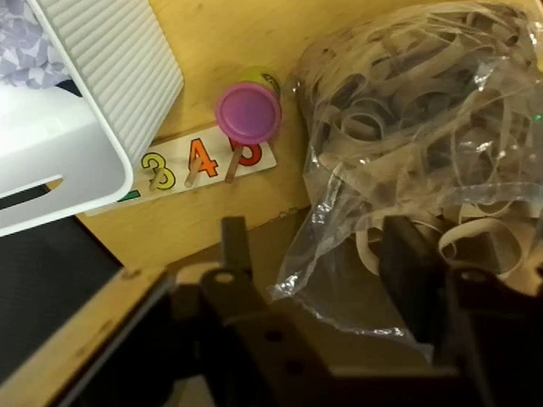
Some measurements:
Laying a cloth over one half of the frame, right or left, which half leaves the part of the numbered peg board near (x=169, y=156) covered?
Left
If the camera had to dodge the numbered peg board near (x=169, y=156), which way should it dodge, right or left?
Right
